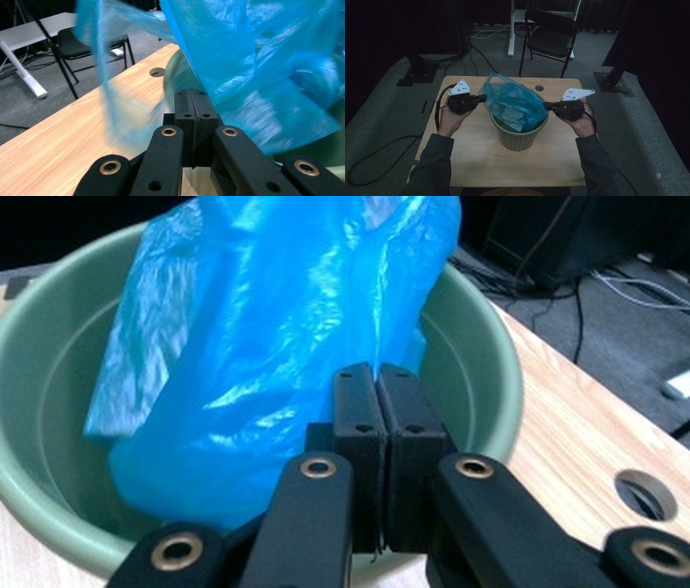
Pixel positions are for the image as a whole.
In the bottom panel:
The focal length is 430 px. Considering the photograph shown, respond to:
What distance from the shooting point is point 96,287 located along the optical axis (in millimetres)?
208

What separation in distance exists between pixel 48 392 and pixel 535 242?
160.2cm

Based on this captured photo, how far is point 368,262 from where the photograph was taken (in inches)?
5.80

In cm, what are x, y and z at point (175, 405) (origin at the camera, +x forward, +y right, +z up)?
(12.7, -5.1, -0.4)

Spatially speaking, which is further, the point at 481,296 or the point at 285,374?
the point at 481,296

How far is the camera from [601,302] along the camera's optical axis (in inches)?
67.07

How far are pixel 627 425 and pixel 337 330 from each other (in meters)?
0.418

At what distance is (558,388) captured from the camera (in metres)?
0.467

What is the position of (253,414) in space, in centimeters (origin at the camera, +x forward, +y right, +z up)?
(12.4, -2.7, -0.6)

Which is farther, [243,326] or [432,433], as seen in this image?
[243,326]

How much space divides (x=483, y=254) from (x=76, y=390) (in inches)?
67.18

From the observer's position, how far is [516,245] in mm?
1539

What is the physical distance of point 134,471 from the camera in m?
0.135

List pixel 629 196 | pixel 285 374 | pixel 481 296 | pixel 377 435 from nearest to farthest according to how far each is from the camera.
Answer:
pixel 377 435 < pixel 285 374 < pixel 481 296 < pixel 629 196

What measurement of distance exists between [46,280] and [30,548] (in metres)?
0.216

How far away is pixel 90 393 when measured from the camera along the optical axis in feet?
0.684

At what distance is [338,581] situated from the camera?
0.167 feet
